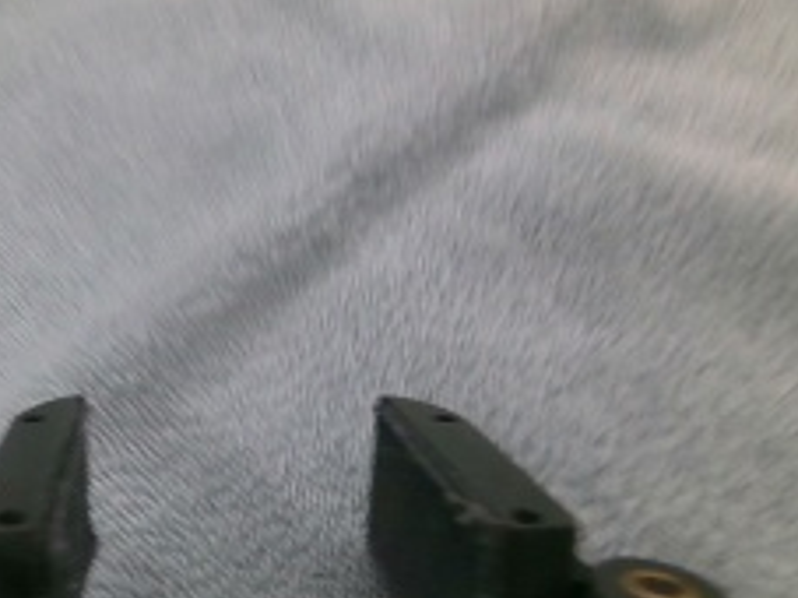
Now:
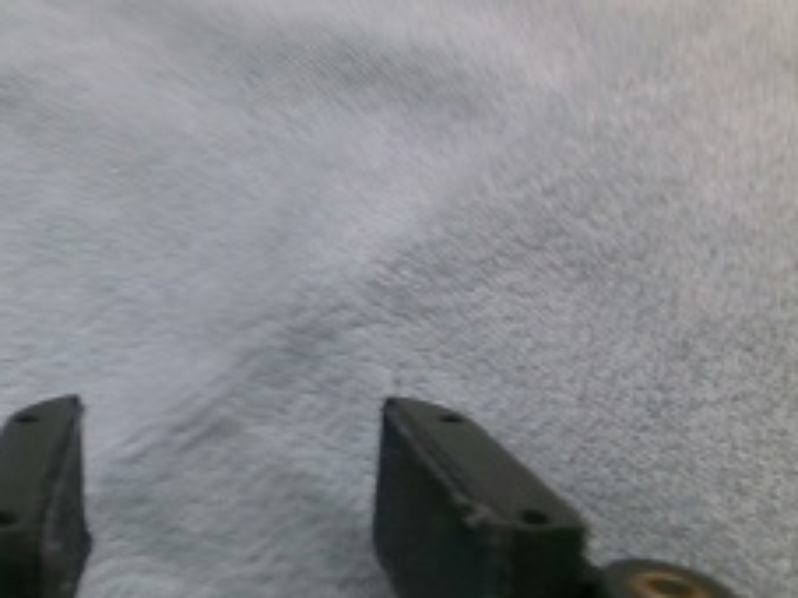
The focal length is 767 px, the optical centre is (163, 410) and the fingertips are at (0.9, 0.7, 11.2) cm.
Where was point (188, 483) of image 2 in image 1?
[190, 482]
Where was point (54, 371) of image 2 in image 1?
[41, 366]
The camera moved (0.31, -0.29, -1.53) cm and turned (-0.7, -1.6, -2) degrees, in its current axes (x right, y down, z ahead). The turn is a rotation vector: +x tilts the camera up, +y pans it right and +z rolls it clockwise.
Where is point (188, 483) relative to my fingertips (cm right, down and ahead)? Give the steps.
Same point in image 1: (190, 482)
Lens distortion: small
With the camera's turn undone = (190, 482) rotated by (0.7, 1.6, 2) degrees = (209, 474)
Disparity in x = 209 - 188 = 21 px
Pixels from centre = 209 - 163 = 46 px
Depth = (focal length · move right - pixels from centre · move ahead) / disparity = (767 · 0.31 - 46 · (-1.53)) / 21 = (237.77 - (-70.38)) / 21 = 308.15 / 21 = 14.7 cm
Right of the camera = (x - centre x) · depth / focal length = (188 - 163) · 14.7 / 767 = 0.5 cm
Down from the camera = (y - centre y) · depth / focal length = (483 - 410) · 14.7 / 767 = 1.4 cm
Offset = (right, down, depth) - fingertips = (0.5, 1.4, 14.7) - (0.9, 0.7, 11.2) = (-0.4, 0.7, 3.5) cm
If I closed now, would that point be between the fingertips? no
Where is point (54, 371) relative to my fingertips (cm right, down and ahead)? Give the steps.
Same point in image 1: (41, 366)
Lens distortion: small
With the camera's turn undone = (41, 366) rotated by (0.7, 1.6, 2) degrees = (65, 353)
Disparity in y = 353 - 371 = -18 px
Pixels from centre = 353 - 410 = -57 px
Depth = (focal length · move down - pixels from centre · move ahead) / disparity = (767 · (-0.29) - (-57) · (-1.53)) / (-18) = (-222.43 - 87.21) / (-18) = -309.64 / (-18) = 17.2 cm
Right of the camera = (x - centre x) · depth / focal length = (54 - 163) · 17.2 / 767 = -2.4 cm
Down from the camera = (y - centre y) · depth / focal length = (371 - 410) · 17.2 / 767 = -0.9 cm
Offset = (right, down, depth) - fingertips = (-2.4, -0.9, 17.2) - (0.9, 0.7, 11.2) = (-3.3, -1.6, 6.0) cm
If I closed now, would that point be between the fingertips? no
